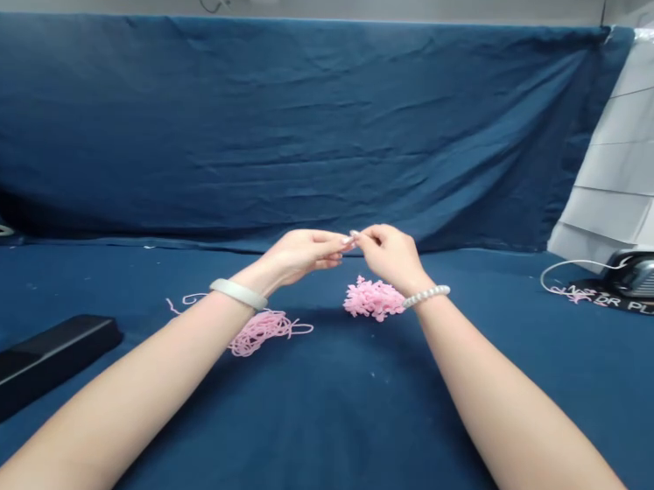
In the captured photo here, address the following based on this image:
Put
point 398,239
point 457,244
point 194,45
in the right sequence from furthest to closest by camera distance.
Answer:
point 457,244 > point 194,45 > point 398,239

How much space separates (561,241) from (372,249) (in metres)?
0.69

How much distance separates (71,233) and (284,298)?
666 mm

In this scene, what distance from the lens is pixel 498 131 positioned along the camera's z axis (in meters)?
0.55

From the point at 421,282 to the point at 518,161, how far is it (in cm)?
55.8

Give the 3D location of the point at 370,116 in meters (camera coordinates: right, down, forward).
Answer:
(0.097, -0.387, 0.584)

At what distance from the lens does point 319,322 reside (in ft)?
1.47

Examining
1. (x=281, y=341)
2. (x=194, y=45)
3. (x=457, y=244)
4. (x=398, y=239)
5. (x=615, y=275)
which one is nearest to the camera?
(x=398, y=239)

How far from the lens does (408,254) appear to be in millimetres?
313

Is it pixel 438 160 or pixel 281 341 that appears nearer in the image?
pixel 281 341

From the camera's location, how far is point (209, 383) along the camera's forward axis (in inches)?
13.48

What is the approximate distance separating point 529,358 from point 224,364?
0.41 m

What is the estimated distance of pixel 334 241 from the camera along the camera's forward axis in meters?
0.35

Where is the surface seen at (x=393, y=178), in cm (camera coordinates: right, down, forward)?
(16.2, -21.8, 64.6)

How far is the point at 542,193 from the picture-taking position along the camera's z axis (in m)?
0.64

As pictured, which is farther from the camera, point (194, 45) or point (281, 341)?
point (194, 45)

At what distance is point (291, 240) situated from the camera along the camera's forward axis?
34.3cm

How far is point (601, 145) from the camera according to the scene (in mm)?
526

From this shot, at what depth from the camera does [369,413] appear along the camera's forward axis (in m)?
0.29

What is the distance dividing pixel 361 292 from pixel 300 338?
0.15m

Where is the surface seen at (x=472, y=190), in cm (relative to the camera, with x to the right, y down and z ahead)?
(35.8, -17.7, 63.1)

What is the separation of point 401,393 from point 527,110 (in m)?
0.73
